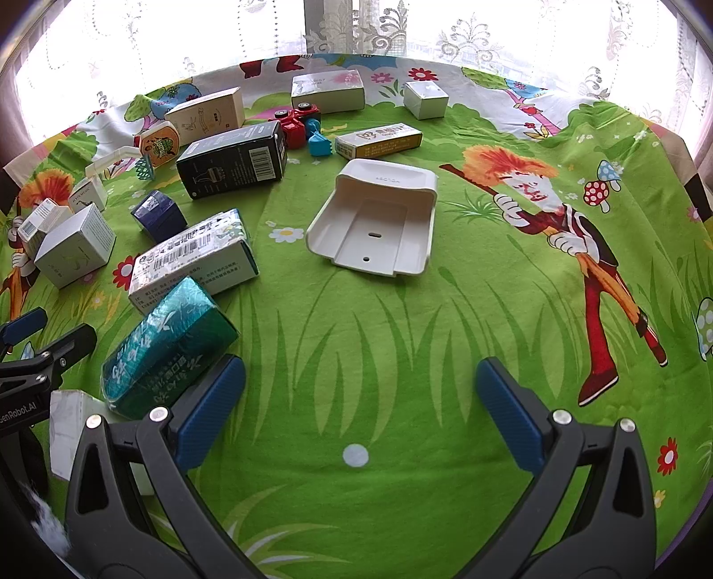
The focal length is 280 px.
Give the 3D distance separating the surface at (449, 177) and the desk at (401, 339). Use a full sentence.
The vector from the surface at (449, 177) to the desk at (401, 339) has a length of 148 mm.
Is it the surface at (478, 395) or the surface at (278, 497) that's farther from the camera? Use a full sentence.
Given the surface at (478, 395) and the surface at (278, 497), the farther one from the lens is the surface at (478, 395).
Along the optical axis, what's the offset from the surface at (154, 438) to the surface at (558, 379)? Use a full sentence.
The difference in camera distance, the surface at (558, 379) minus the surface at (154, 438), is 53 mm.
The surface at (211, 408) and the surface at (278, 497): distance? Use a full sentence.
The vector from the surface at (211, 408) to the surface at (278, 497) has a length of 45 mm.
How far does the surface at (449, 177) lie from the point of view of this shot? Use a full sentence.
The surface at (449, 177) lies at roughly 205 mm from the camera.
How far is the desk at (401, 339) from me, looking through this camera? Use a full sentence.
By my estimate, the desk at (401, 339) is 121 mm from the camera.
